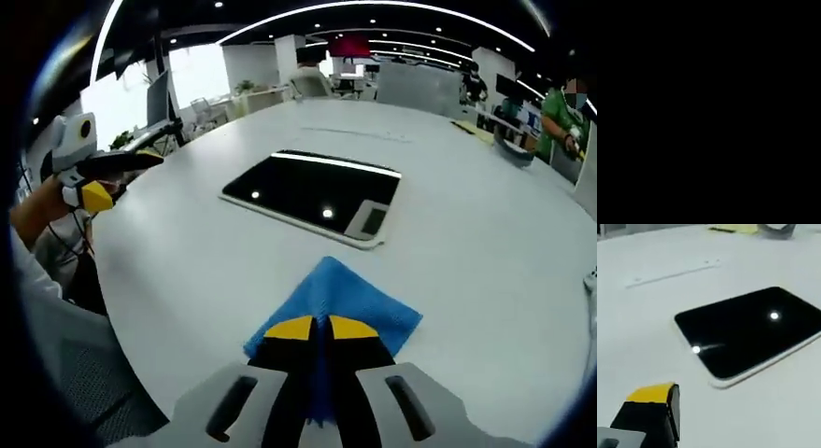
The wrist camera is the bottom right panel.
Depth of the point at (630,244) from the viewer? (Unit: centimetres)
About 76 cm.
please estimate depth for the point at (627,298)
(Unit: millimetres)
About 422 mm.
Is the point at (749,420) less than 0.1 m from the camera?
No.
